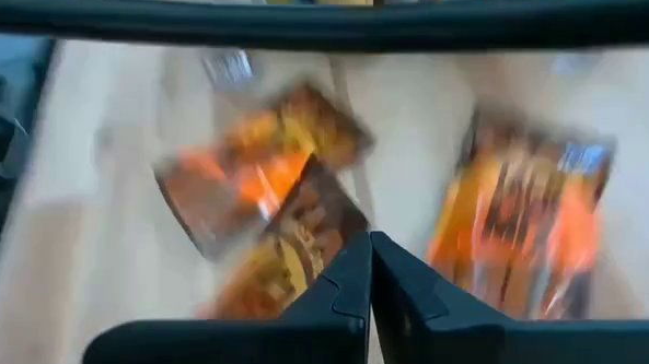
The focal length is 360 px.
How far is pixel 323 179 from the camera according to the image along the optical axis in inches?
8.43

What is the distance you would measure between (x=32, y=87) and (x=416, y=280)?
0.365m

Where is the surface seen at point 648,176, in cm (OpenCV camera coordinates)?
(18.2, -0.3, 19.1)

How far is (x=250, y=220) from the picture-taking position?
206 millimetres

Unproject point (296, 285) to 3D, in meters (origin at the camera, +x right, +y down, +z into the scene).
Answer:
(-0.015, 0.055, 0.188)

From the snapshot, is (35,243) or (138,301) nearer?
(138,301)

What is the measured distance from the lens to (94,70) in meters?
0.304

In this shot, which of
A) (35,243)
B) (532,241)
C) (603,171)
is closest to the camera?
(532,241)

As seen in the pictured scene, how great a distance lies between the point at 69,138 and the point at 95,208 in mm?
73

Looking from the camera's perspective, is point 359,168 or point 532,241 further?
point 359,168

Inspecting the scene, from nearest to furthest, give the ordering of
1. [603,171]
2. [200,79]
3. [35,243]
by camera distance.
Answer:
[603,171], [35,243], [200,79]

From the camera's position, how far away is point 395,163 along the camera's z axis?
219 millimetres

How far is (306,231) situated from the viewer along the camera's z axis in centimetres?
19.9

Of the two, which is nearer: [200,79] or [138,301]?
[138,301]

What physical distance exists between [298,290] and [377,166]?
0.288 feet

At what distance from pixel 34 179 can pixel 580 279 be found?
13.56 inches

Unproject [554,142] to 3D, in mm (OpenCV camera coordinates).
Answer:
(138, -24, 207)

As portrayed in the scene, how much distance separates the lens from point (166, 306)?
198 mm

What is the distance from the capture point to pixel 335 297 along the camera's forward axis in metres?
0.065

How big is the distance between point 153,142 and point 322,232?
0.479ft

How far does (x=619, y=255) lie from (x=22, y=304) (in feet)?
1.091

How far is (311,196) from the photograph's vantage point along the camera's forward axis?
0.684 ft

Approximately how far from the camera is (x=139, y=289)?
0.206 metres
